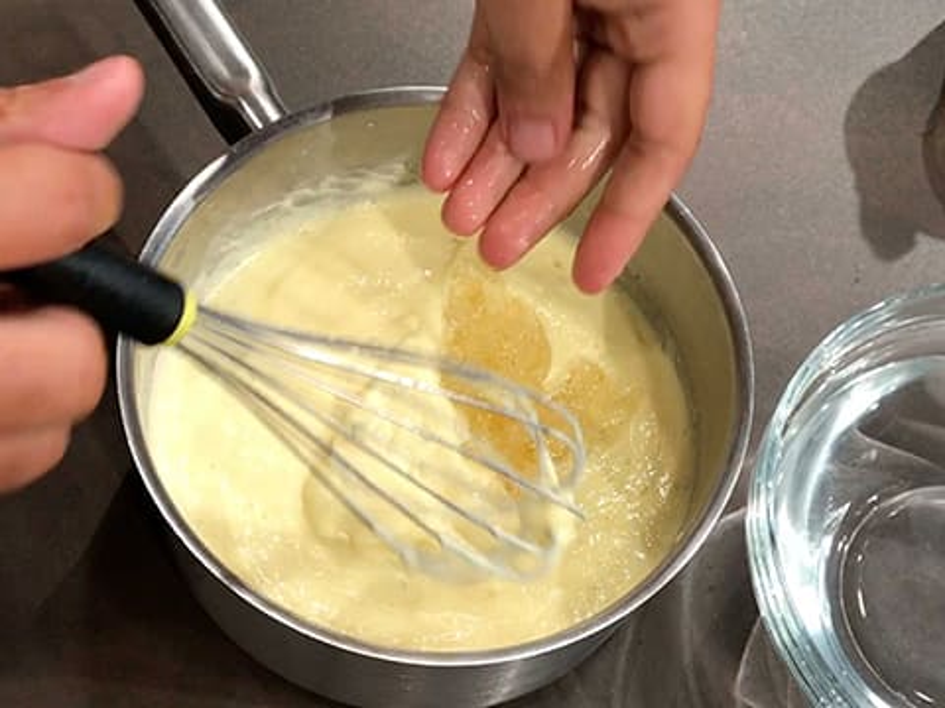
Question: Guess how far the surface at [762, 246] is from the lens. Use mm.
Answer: 669 mm

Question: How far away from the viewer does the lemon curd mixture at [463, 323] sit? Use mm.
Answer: 621 mm

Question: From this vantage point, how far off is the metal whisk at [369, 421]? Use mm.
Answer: 593 mm

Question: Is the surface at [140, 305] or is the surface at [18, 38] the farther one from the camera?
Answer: the surface at [18, 38]

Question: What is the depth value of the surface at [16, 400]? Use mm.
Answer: 473 mm

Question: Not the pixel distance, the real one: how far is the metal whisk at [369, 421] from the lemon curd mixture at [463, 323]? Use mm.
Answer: 48 mm

